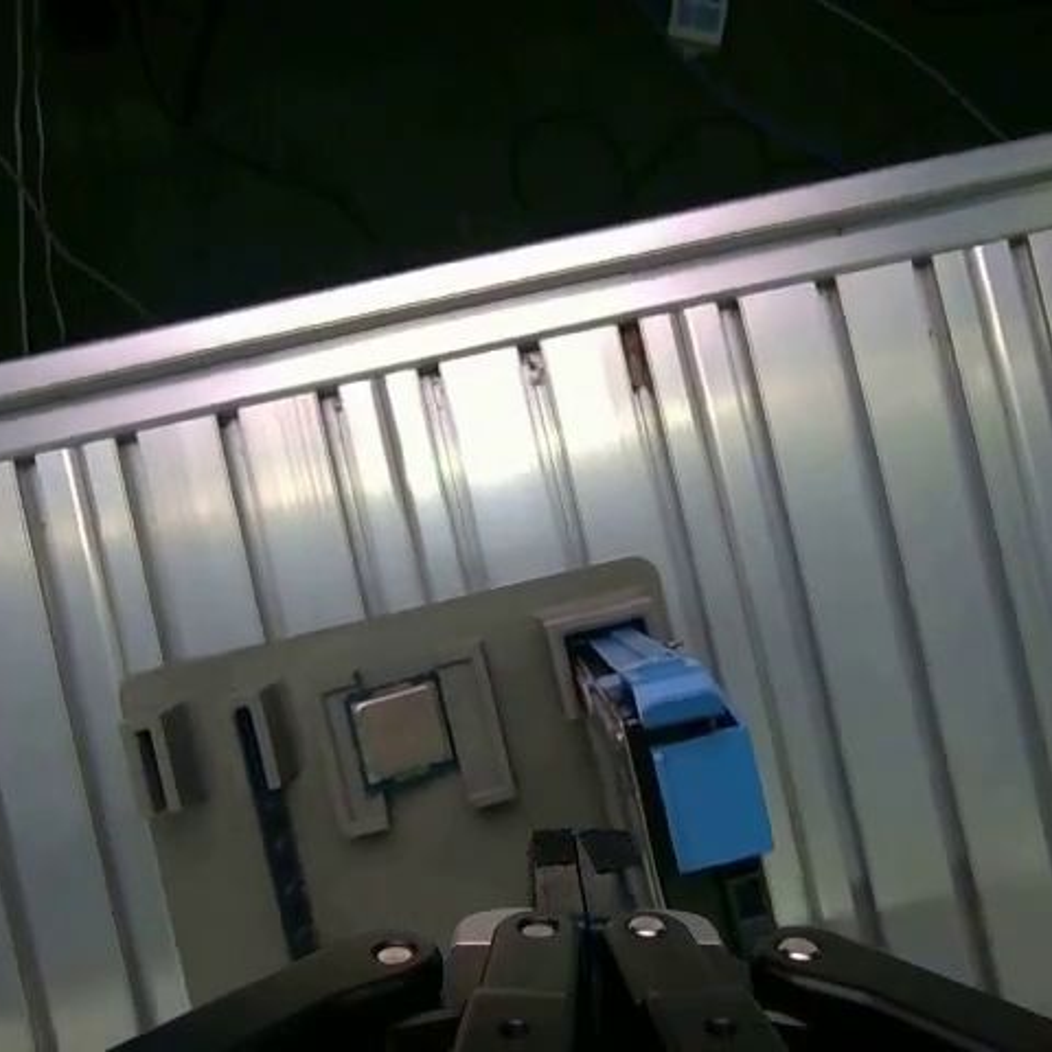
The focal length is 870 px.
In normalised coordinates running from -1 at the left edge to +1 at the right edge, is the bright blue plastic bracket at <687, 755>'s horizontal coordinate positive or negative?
Positive
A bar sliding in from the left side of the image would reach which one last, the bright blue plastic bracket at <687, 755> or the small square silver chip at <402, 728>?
The bright blue plastic bracket
